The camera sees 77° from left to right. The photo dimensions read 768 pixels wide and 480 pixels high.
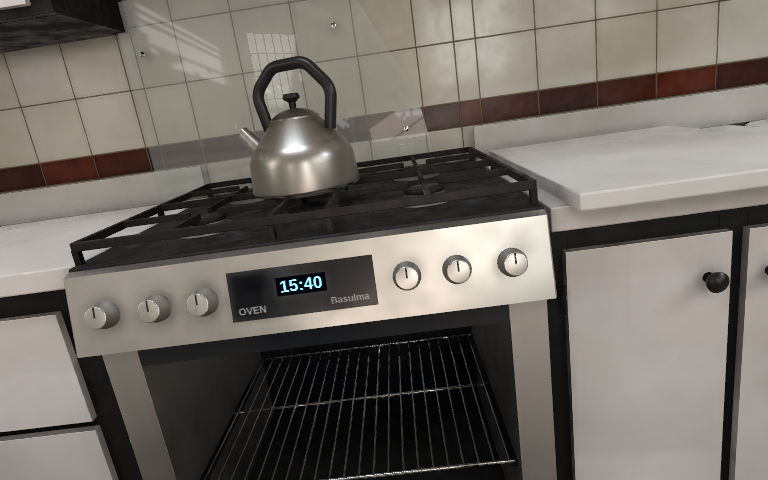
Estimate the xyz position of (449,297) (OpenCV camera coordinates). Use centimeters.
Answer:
(9.6, 8.4, 71.5)

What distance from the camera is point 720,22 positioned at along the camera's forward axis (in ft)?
4.08

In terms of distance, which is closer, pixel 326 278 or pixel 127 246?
pixel 326 278

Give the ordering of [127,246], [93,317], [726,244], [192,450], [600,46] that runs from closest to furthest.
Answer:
1. [93,317]
2. [726,244]
3. [127,246]
4. [192,450]
5. [600,46]

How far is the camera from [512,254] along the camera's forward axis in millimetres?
677

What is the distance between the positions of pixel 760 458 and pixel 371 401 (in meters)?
0.91

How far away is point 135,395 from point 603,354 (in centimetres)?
79.3

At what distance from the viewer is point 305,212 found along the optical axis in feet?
2.40

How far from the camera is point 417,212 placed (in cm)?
78.7

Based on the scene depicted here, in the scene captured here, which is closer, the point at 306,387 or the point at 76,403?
the point at 76,403

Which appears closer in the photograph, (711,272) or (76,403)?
(711,272)

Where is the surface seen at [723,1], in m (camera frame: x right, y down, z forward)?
(0.857, -0.602, 1.230)

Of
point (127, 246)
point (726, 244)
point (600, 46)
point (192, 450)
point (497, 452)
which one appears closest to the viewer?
point (726, 244)

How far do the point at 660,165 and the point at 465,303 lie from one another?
0.39 meters

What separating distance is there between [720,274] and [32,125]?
5.354 feet

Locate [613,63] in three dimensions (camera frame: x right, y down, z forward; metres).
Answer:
(0.599, -0.461, 1.272)

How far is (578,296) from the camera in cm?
79.3

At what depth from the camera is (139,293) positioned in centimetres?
73.3

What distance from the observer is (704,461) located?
34.43 inches

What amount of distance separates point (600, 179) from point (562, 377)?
353 millimetres

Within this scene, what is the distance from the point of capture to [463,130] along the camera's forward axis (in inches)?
52.04

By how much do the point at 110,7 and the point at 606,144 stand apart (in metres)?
1.22

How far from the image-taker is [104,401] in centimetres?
90.0
